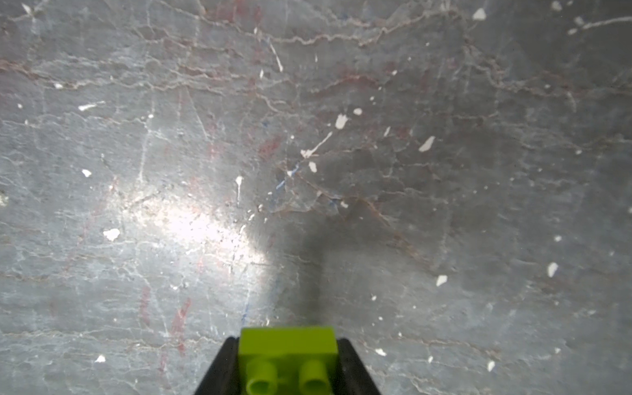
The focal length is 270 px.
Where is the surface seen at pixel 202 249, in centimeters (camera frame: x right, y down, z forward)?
(-5.4, 2.3, 12.4)

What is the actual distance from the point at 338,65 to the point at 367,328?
0.117m

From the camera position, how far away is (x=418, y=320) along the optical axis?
143 millimetres

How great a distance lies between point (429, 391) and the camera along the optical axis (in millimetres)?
157

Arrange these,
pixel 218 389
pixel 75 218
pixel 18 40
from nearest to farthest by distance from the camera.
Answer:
pixel 218 389, pixel 18 40, pixel 75 218

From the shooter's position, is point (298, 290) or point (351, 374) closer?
point (351, 374)

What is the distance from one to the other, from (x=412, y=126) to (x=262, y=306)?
4.08 inches

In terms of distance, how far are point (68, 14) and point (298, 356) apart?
14.0 cm

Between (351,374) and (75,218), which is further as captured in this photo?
(75,218)

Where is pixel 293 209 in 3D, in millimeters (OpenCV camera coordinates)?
(-11, 5, 121)

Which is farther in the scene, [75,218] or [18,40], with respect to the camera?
[75,218]

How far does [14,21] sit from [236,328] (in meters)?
0.151

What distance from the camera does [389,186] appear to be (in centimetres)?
12.1

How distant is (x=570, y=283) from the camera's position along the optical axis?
14.2cm

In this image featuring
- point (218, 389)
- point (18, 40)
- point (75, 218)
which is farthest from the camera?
point (75, 218)

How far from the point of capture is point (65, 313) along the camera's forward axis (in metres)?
0.130

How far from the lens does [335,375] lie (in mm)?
90

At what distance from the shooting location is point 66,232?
4.61 inches

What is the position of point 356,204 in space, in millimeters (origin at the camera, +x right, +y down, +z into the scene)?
(17, 3, 123)

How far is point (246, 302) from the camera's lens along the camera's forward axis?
0.134m

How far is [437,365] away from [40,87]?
220 mm

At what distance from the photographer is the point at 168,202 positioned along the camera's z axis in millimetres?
116

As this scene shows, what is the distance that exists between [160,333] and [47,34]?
0.434 ft
